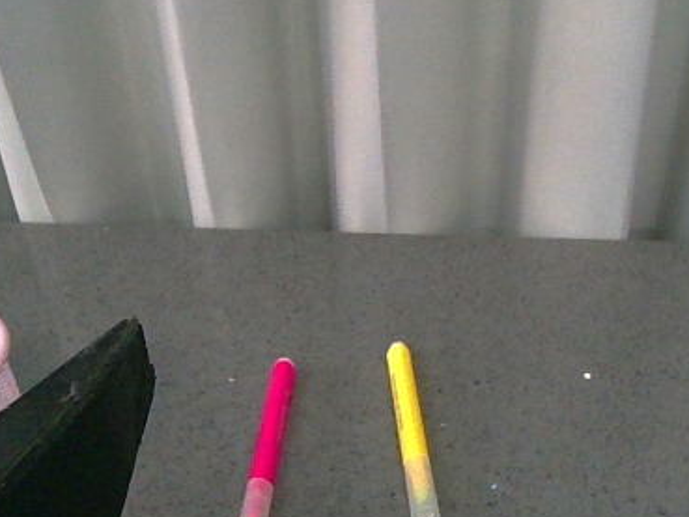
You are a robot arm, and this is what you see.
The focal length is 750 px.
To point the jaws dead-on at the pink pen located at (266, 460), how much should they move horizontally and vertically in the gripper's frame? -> left 75 millimetres and down 284 millimetres
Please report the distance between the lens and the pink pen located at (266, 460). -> about 426 millimetres
